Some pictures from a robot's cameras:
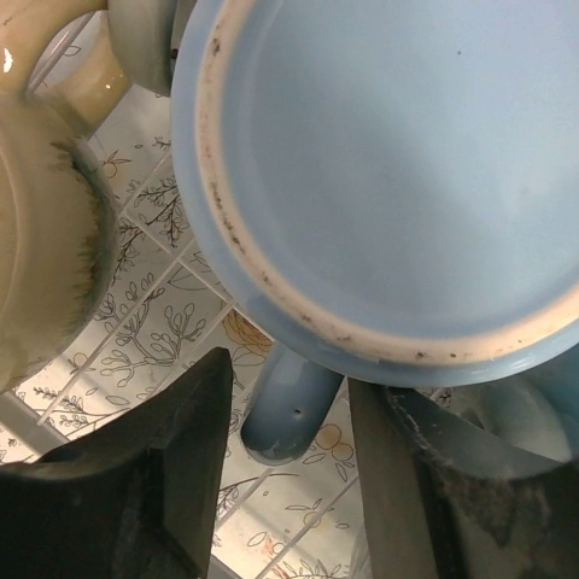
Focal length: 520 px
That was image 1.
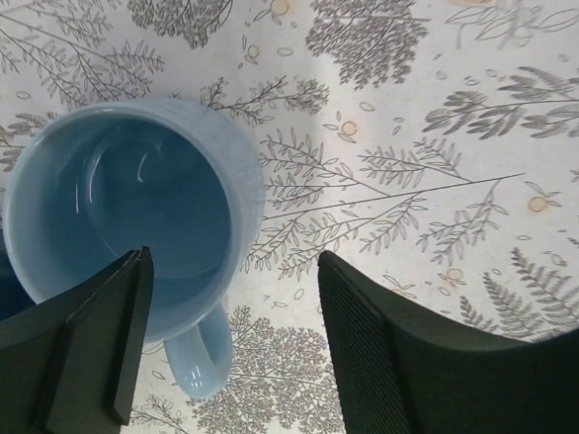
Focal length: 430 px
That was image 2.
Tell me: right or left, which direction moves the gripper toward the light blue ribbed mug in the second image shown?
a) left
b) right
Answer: a)
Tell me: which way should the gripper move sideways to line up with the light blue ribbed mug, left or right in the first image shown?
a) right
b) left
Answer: a)
